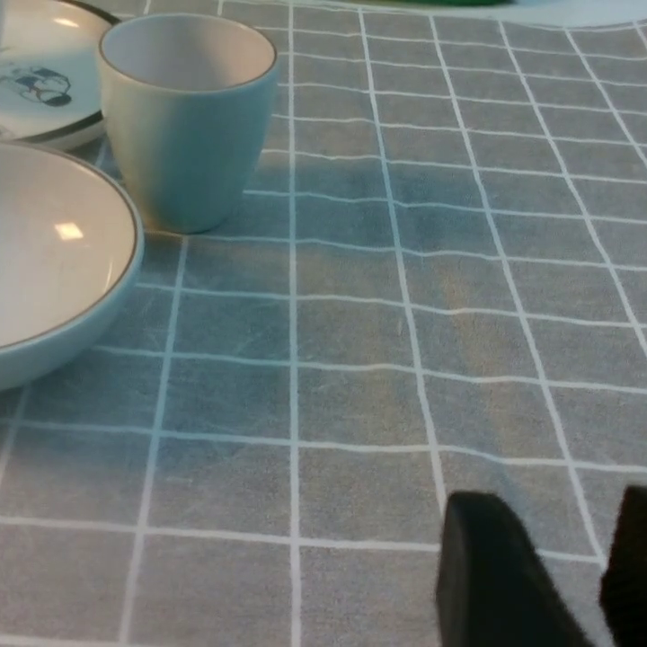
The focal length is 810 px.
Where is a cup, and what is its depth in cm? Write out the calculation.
Location: (187, 66)
Edge pixels: (105, 123), (268, 123)
Apparent size = 268 - 105 = 163 px
True size ≈ 6.7 cm
Depth = focal length × true size / apparent size = 810 × 6.7 / 163 = 33.3 cm
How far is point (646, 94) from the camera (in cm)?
51.2
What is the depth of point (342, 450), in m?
0.287
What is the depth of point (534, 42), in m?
0.556
